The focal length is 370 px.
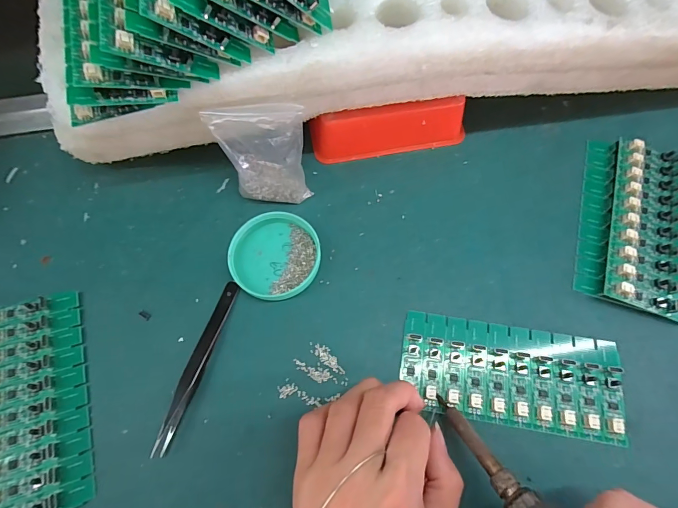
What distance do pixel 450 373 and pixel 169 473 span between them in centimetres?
18.8

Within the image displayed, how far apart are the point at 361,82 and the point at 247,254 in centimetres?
14.9

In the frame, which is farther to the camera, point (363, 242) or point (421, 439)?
point (363, 242)

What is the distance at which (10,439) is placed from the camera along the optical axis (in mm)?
227

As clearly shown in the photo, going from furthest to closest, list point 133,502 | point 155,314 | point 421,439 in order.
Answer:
point 155,314, point 133,502, point 421,439

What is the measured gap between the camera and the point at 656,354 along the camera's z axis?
0.244m

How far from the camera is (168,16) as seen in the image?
0.195 meters

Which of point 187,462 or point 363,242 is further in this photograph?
point 363,242

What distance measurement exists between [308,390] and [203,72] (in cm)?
21.3

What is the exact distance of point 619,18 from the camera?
0.777 feet

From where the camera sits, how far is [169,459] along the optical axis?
9.06 inches

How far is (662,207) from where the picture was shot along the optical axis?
274mm

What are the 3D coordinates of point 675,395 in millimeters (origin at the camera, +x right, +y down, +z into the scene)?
(216, 91, 236)

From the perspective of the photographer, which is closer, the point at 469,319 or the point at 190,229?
the point at 469,319

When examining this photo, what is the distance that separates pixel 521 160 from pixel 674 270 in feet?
0.431

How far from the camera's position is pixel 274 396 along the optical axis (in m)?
0.243

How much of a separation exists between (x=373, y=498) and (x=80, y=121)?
27.7cm

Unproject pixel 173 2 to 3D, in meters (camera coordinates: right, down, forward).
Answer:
(-0.086, -0.131, 0.191)

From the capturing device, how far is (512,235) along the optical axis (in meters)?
0.281

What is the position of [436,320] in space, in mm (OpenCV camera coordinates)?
(68, 47, 258)

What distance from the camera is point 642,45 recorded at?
0.799 ft

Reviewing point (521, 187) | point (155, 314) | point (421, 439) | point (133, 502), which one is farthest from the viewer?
point (521, 187)

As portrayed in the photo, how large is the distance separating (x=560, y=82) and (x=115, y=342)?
1.263 ft
